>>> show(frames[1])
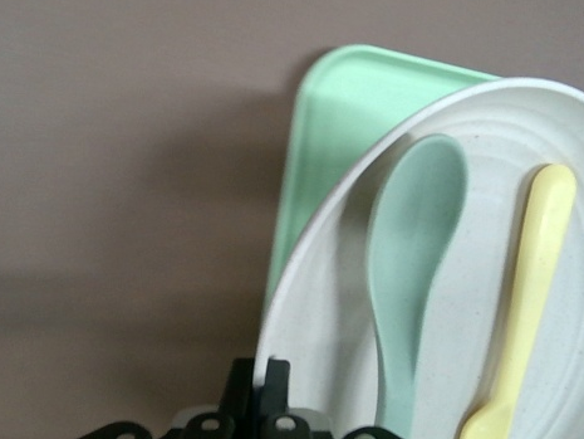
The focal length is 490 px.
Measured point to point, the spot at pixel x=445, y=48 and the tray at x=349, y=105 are 7.1 cm apart.
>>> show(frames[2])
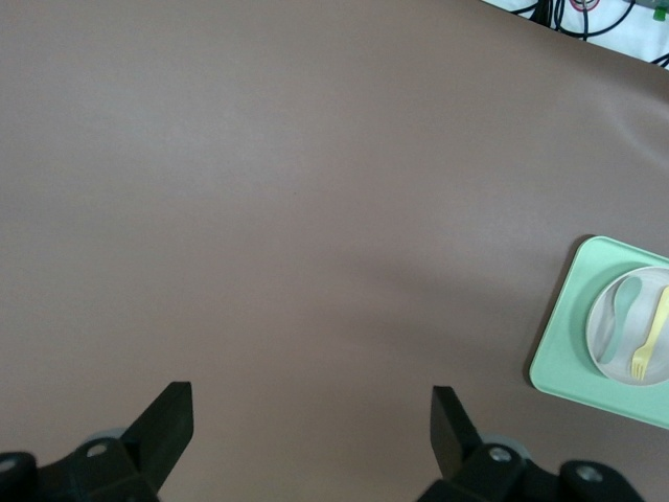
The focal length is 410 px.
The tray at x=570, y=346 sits 65.2 cm from the camera.
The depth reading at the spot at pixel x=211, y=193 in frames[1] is 25.4 cm.
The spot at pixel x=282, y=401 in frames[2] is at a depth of 64.0 cm.
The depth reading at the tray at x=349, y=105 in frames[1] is 26.0 cm.
